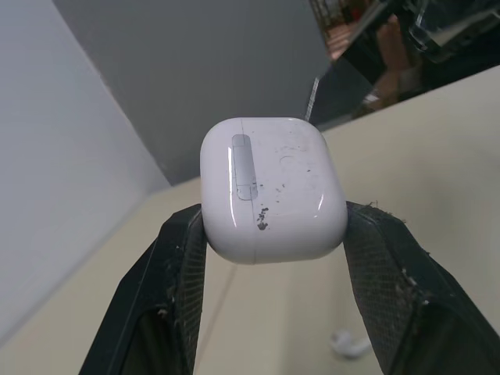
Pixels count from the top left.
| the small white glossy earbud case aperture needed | 4.1 centimeters |
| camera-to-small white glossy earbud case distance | 8.5 centimeters |
